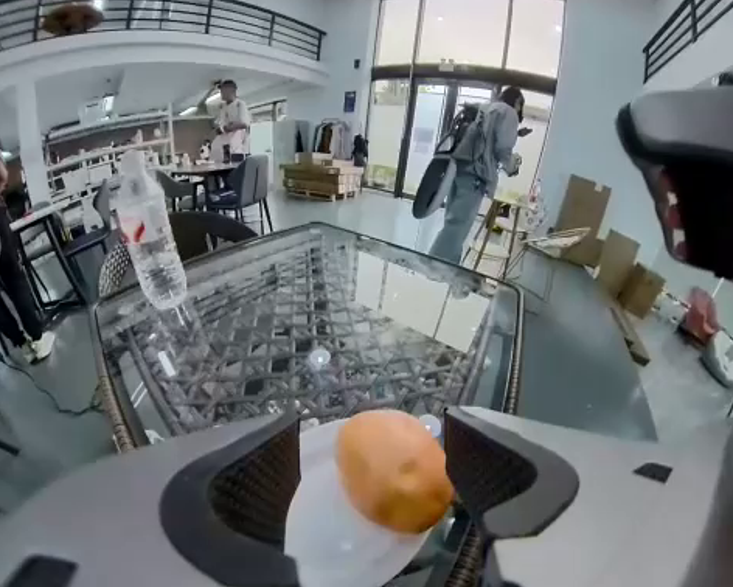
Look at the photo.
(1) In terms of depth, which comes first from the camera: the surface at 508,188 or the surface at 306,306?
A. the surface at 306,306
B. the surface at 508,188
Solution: A
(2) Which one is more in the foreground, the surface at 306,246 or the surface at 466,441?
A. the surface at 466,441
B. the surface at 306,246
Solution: A
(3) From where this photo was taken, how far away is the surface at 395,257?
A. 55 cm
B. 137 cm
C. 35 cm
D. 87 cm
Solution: A
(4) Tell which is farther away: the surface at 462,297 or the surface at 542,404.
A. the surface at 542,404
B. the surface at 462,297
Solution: A
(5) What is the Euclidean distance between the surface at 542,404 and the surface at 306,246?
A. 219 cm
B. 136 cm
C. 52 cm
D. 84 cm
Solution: B
